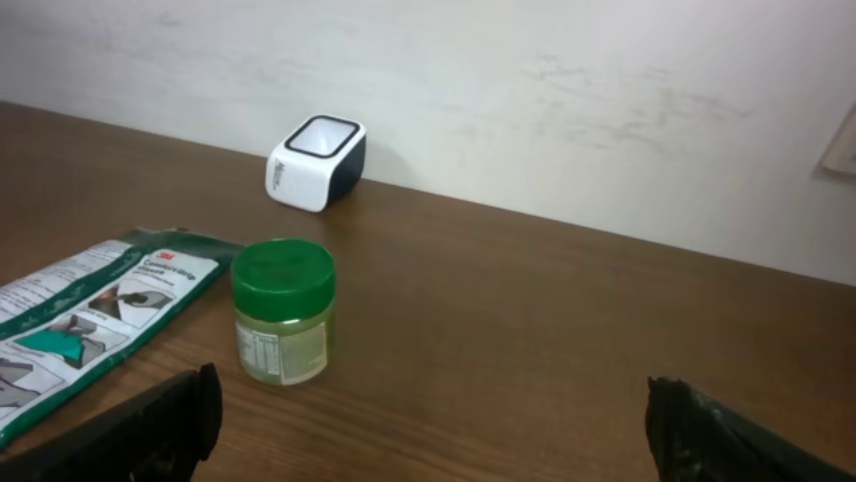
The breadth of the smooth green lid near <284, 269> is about 6.0 cm.
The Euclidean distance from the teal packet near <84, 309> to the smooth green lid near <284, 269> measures 16.7 cm.
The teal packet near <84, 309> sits 31.6 cm from the camera.
